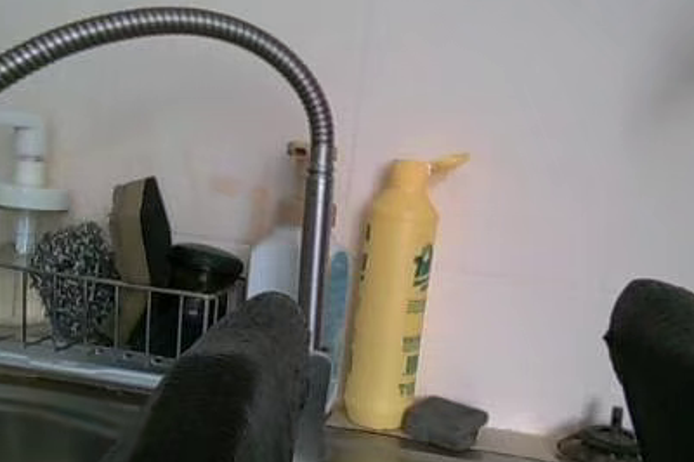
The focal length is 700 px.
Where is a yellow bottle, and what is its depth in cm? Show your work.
Position in the image: (403, 292)
Edges: (360, 428), (421, 161)
Apparent size = √((421 − 360)² + (428 − 161)²) = 274 px
True size ≈ 19.6 cm
Depth = focal length × true size / apparent size = 700 × 19.6 / 274 = 50.1 cm
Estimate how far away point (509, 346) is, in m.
0.527
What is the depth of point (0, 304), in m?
0.519
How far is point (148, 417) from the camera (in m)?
0.065
